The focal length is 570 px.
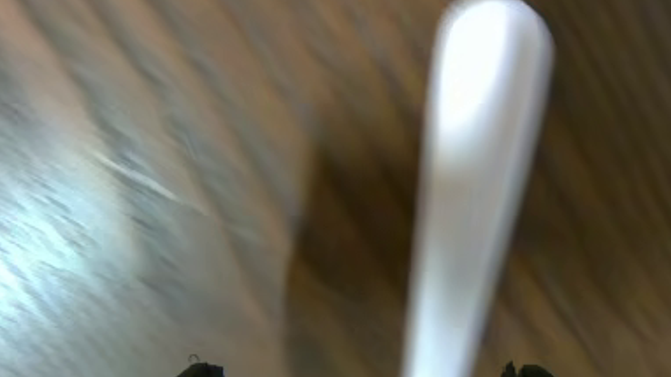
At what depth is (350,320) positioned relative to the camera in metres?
0.127

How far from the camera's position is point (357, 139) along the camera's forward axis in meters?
0.121

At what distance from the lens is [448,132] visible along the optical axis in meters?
0.121

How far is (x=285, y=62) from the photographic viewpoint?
117mm

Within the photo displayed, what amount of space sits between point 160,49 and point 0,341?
0.229ft

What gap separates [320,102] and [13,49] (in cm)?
6.0

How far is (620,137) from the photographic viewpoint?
125 millimetres

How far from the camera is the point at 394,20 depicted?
0.117m

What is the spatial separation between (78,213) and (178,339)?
0.034 metres

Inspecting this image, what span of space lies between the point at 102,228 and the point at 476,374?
89 millimetres

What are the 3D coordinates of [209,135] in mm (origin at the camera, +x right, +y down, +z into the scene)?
(-26, -11, 118)

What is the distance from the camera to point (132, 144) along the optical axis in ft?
0.385

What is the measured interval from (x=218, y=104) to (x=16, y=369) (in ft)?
0.234

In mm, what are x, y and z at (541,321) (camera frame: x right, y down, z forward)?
(48, 31, 131)

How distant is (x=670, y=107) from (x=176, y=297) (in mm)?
117

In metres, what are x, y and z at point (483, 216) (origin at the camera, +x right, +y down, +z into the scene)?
(0.033, 0.006, 0.125)

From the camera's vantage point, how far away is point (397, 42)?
0.118 metres

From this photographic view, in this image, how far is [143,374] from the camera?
12.5 centimetres
